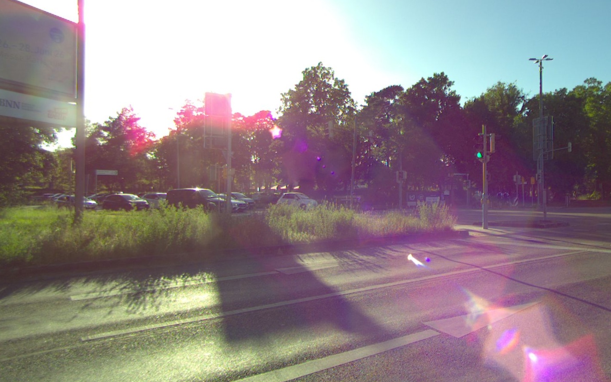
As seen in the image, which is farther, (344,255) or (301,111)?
(301,111)

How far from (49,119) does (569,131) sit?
2612 inches

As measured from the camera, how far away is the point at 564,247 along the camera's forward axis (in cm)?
926

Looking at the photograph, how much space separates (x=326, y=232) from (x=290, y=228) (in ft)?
3.10

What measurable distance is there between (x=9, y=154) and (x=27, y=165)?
9.70 ft

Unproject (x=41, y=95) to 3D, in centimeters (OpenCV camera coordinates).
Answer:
(-526, -185, 908)

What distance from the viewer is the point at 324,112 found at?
52.4 meters

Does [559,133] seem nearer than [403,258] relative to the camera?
No

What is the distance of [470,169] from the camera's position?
55835 millimetres

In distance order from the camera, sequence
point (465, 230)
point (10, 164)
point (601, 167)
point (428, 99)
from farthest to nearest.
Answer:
point (601, 167) → point (428, 99) → point (10, 164) → point (465, 230)

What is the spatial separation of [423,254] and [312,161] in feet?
156

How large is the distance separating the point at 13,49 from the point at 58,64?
0.82 meters

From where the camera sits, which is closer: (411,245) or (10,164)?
(411,245)

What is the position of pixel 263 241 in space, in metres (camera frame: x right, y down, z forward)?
(-0.88, 1.03, 9.22)

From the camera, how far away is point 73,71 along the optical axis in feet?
30.5

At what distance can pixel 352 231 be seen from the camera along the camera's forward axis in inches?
417

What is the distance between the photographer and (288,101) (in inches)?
2254

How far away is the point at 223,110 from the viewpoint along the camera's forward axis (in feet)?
90.4

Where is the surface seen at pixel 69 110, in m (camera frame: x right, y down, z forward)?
(-4.84, -1.60, 9.25)

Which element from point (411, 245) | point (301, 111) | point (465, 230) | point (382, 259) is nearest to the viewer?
point (382, 259)

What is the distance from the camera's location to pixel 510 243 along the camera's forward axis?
32.6ft

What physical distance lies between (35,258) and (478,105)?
56.7m

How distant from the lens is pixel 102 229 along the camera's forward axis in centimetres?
888
